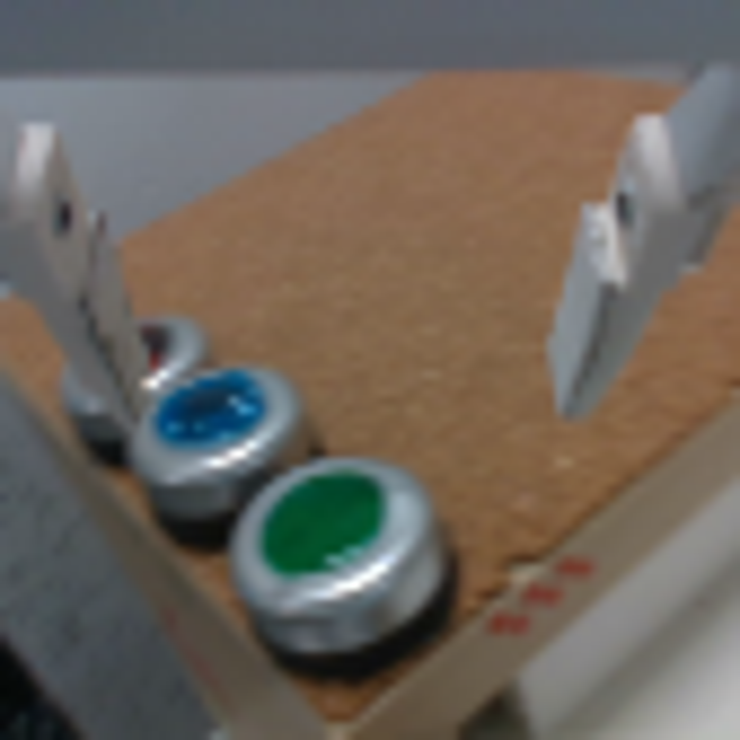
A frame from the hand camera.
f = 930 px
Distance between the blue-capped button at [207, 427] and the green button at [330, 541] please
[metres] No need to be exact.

0.08 metres.

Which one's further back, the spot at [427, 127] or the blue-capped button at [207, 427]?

The spot at [427, 127].

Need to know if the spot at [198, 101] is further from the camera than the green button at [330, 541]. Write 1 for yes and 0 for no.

1

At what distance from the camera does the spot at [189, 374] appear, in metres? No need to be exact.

0.40 metres.

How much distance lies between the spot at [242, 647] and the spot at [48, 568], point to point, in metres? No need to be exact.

1.02 metres.

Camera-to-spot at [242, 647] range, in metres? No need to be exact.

0.34 metres.

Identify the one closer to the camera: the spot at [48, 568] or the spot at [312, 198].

The spot at [312, 198].

